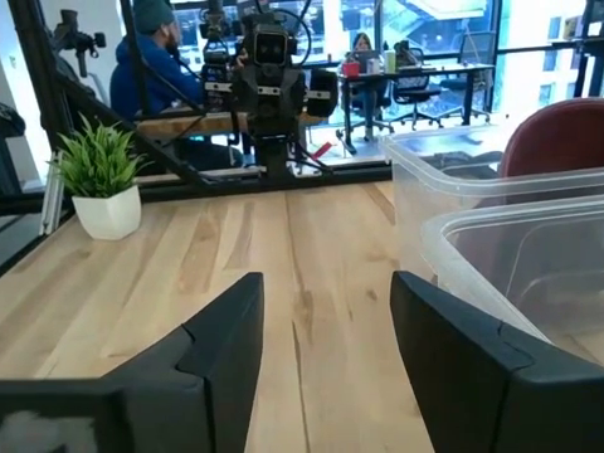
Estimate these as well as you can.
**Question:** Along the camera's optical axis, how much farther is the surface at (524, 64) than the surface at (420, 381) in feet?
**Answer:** 12.3

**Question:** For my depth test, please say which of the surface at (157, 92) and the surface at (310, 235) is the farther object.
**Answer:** surface at (157, 92)

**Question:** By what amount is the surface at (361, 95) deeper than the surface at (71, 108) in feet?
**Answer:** 10.3

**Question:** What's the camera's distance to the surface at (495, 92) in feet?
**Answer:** 13.0

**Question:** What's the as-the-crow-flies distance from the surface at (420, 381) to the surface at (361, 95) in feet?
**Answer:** 13.0

